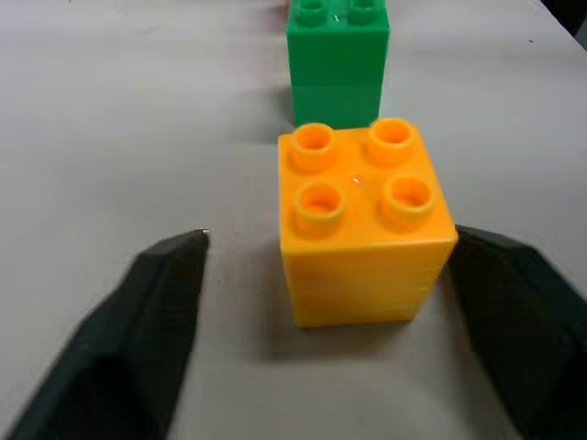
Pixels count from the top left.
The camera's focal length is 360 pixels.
Input: From the spot at pixel (299, 230), how far is the spot at pixel (313, 94)?
a) 3 inches b) 4 inches
Output: a
Input: The spot at pixel (136, 24) from the spot at pixel (326, 29), distance?
a) 5 inches b) 10 inches
Output: a
Input: From this vantage point, how far off is the spot at pixel (313, 94)?
a) 8 inches b) 13 inches c) 5 inches d) 3 inches
Output: c
Input: How far do you reckon the spot at pixel (263, 348) is from the spot at pixel (508, 257)?
a) 2 inches b) 1 inch
Output: a
